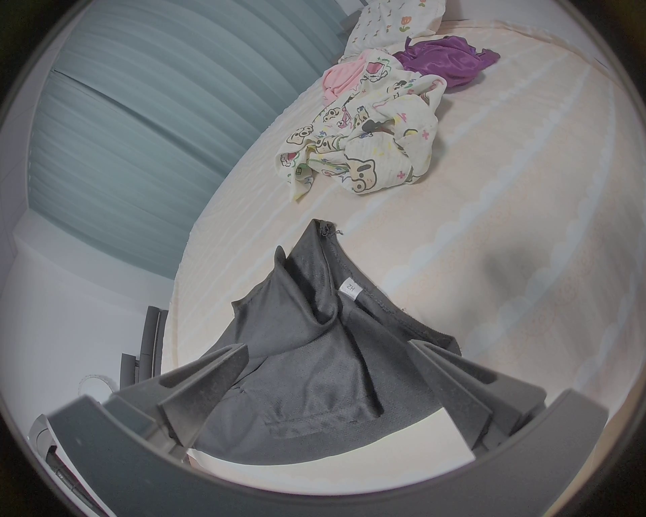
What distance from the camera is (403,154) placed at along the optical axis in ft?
0.468

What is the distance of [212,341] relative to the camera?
1.003 feet

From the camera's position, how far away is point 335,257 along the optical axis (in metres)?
0.185

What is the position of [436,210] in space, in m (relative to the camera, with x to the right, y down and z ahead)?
(0.102, -0.043, 0.137)

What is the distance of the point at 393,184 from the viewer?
16.5 cm

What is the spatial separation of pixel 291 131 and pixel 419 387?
26.64 inches

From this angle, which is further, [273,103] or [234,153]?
[234,153]

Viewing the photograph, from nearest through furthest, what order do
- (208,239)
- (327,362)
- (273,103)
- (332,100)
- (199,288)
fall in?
(327,362) → (332,100) → (199,288) → (208,239) → (273,103)

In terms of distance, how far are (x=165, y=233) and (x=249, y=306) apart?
202.5cm

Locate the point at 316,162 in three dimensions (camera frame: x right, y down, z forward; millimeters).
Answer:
(-8, -137, 231)

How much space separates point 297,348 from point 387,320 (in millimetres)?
96

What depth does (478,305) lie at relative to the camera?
93mm

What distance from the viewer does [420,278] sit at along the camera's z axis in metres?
0.128

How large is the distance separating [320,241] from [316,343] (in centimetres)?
10.7

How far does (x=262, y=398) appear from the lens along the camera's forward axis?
0.165 meters

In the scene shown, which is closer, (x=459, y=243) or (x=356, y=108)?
(x=459, y=243)

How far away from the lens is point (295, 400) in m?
0.143

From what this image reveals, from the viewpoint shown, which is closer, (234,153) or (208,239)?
(208,239)

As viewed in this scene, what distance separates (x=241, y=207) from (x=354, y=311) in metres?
0.470

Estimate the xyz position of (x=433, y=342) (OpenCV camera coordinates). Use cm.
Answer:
(7.7, 5.8, 10.2)

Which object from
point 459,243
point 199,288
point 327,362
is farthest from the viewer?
point 199,288

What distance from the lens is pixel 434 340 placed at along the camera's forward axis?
102 mm

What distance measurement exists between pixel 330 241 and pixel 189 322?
55.6cm
